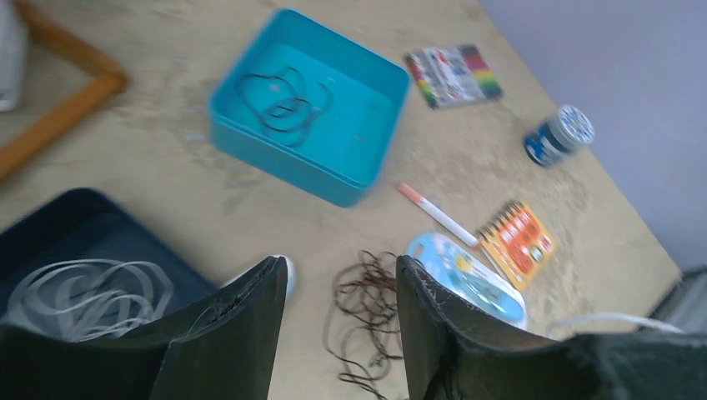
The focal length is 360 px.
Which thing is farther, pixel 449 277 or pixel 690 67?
pixel 690 67

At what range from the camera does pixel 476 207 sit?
1.552 feet

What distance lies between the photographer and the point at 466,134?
52.0 centimetres

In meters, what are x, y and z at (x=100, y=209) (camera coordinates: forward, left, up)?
(0.315, 0.229, -0.005)

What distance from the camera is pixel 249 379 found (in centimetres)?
9.7

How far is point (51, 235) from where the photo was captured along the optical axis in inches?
11.48

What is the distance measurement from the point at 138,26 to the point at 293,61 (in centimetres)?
18.1

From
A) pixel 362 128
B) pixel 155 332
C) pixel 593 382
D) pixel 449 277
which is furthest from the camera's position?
pixel 362 128

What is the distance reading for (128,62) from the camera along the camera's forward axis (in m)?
0.392

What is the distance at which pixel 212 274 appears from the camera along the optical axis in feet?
1.106

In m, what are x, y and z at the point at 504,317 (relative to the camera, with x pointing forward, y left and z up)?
(0.405, -0.166, -0.130)

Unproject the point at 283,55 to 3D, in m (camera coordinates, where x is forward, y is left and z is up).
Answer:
(0.463, 0.098, 0.192)

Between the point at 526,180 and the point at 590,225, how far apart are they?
0.121 metres

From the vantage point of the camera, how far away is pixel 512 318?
15.99 inches

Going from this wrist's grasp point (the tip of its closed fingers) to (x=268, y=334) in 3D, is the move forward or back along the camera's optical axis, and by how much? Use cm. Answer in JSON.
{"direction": "back", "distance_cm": 3.2}

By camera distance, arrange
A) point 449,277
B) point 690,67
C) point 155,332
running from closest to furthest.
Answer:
point 155,332
point 449,277
point 690,67

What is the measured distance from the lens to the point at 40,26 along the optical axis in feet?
1.110

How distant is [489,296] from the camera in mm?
404

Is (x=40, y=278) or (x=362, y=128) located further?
(x=362, y=128)

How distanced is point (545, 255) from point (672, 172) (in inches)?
10.97

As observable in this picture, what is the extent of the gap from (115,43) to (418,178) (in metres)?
0.383

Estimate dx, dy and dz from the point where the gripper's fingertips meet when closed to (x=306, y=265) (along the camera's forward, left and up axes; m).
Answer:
(0.222, 0.046, -0.039)

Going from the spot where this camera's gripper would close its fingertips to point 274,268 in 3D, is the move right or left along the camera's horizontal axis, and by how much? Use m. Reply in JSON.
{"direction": "left", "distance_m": 0.021}

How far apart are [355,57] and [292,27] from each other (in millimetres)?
87

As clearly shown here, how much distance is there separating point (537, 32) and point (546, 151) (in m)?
0.260

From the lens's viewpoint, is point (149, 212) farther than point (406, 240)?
No

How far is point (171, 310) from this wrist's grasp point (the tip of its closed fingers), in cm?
23.6
